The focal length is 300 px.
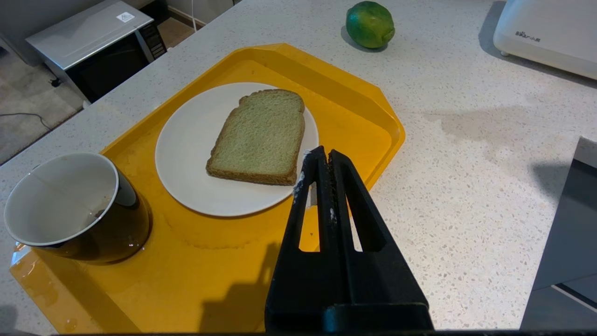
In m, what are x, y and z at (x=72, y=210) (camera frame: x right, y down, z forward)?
(-0.226, 0.038, 0.300)

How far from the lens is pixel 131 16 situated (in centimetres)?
147.8

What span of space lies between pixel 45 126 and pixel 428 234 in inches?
70.85

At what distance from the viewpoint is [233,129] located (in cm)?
37.6

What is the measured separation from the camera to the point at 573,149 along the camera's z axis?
39.0 cm

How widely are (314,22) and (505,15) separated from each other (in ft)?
0.968

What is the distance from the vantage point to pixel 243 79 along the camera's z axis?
0.463 metres

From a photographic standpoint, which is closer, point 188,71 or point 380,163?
point 380,163

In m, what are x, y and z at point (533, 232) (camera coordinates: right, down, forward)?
(0.259, 0.066, 0.333)

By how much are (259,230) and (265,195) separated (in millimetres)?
39

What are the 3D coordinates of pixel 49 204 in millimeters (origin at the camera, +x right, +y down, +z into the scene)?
(-230, 29, 276)

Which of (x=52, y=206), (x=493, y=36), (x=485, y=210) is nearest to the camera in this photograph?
(x=52, y=206)

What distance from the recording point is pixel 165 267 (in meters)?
0.314

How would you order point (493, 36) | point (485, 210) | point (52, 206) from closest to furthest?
1. point (52, 206)
2. point (485, 210)
3. point (493, 36)

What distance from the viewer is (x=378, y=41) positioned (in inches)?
18.65

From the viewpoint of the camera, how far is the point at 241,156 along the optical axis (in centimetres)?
35.3

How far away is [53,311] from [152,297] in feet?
0.261

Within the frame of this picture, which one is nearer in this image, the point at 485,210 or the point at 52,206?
the point at 52,206

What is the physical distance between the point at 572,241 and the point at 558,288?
0.062m

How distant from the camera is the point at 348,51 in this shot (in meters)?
0.499

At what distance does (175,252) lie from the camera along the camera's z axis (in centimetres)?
32.3

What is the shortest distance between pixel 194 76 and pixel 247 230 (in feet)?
0.890

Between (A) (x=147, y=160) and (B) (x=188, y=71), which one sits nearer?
(A) (x=147, y=160)
